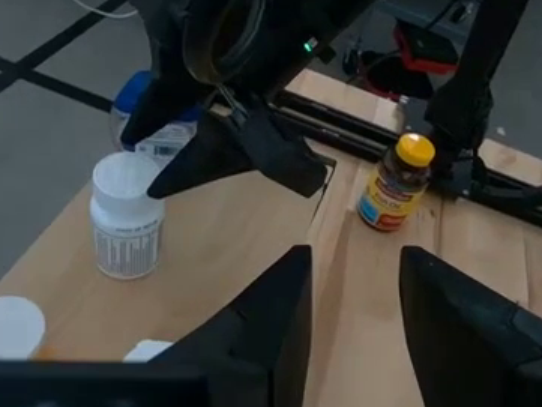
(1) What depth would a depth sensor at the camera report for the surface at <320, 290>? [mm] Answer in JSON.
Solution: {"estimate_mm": 590}
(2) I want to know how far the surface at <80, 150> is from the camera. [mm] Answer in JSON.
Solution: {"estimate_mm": 1774}
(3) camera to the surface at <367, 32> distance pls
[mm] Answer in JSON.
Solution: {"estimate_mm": 2469}
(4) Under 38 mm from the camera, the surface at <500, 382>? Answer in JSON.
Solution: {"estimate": false}
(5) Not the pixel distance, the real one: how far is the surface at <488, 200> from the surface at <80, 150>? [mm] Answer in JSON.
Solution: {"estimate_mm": 1454}
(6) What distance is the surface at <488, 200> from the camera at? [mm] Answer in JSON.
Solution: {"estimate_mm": 745}
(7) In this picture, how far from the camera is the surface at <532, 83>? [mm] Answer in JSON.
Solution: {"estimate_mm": 2904}
